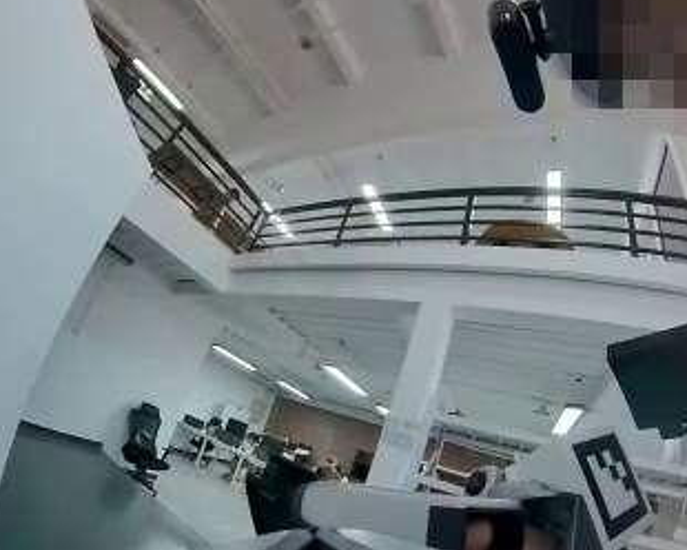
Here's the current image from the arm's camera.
Point 118,491 appears at a camera distance of 7.5 feet.
The distance between the camera and point 455,267 comes out to 7.8 feet.
In camera coordinates, point 535,316 has a depth of 6.7 feet.
The camera is separated from point 581,236 by 9.4 feet.
